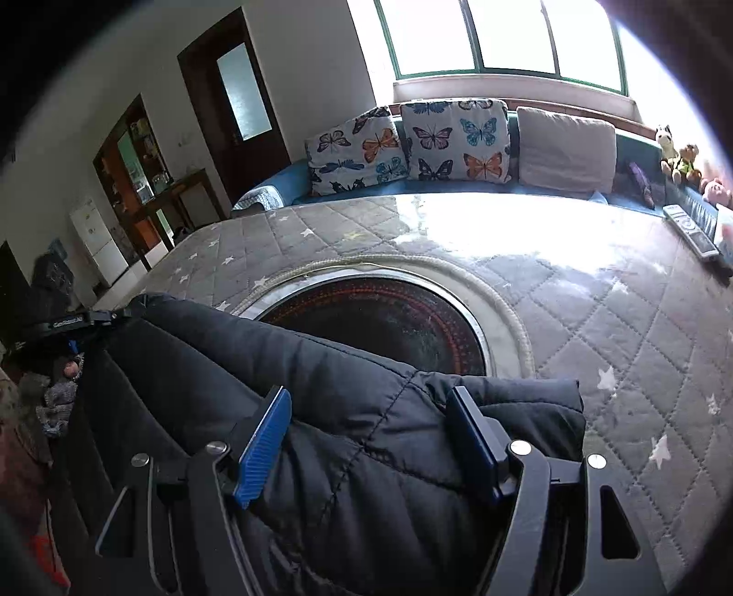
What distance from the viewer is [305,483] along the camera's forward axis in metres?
0.107

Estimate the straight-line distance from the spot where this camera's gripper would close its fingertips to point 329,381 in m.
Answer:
0.027

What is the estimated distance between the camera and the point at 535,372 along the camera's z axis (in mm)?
179

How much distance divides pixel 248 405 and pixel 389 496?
89 mm

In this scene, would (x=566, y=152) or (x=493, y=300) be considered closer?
(x=493, y=300)

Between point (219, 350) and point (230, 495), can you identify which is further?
point (219, 350)

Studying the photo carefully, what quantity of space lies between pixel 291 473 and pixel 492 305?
0.216 metres

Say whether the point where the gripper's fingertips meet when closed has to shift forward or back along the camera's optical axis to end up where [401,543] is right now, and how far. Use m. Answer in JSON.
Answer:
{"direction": "back", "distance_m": 0.045}

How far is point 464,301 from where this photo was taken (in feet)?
0.844

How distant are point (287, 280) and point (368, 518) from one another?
330 millimetres

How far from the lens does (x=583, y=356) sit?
171 millimetres

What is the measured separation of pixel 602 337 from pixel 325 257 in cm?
35.2

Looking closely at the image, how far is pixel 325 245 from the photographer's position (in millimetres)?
421

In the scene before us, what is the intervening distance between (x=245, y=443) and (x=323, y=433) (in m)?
0.052

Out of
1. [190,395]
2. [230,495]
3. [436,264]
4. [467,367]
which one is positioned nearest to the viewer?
[230,495]

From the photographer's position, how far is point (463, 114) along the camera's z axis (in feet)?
4.323

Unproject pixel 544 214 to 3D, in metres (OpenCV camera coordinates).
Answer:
(0.257, -0.145, 0.335)

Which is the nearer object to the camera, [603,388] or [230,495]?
[230,495]

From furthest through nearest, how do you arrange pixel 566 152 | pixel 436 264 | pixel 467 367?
pixel 566 152 > pixel 436 264 > pixel 467 367

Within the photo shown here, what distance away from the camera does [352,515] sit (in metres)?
0.096

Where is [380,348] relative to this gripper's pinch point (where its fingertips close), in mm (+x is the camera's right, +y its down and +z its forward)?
(9, -5, 119)

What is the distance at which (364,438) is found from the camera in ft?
0.399

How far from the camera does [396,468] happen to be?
0.355ft

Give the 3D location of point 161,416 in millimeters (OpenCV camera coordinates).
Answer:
(-132, 66, 134)

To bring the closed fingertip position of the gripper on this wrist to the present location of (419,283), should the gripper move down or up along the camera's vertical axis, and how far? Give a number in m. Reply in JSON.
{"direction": "up", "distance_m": 0.068}

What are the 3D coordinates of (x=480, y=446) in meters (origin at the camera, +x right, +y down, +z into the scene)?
(0.037, 0.044, 0.080)

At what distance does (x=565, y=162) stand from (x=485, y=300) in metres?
1.629
